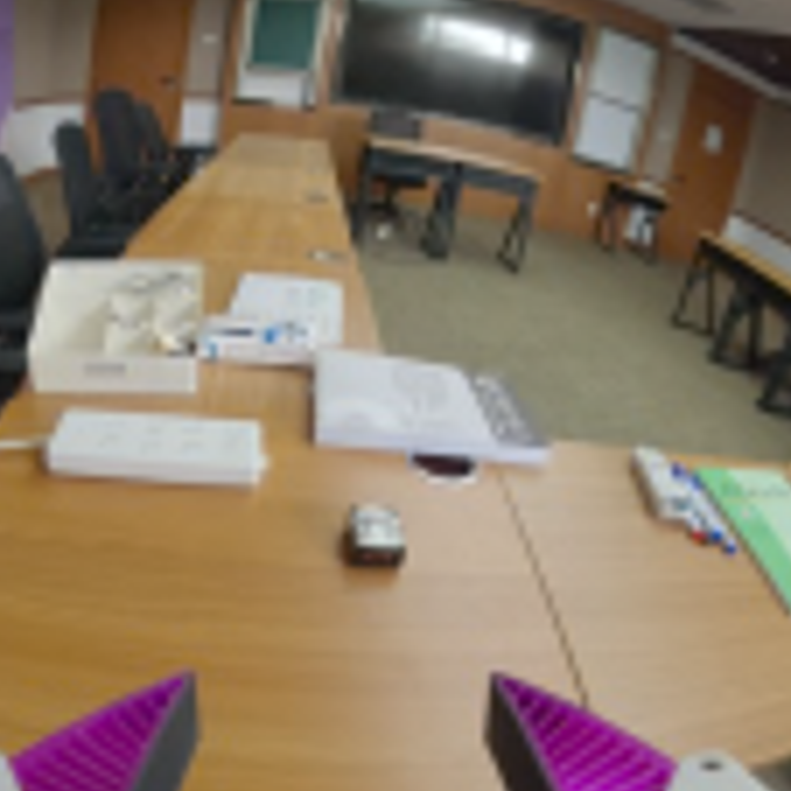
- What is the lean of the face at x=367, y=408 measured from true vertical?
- Around 89°.
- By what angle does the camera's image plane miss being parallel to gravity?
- Around 28°.
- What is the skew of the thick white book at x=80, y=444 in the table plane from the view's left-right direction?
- Around 10°.
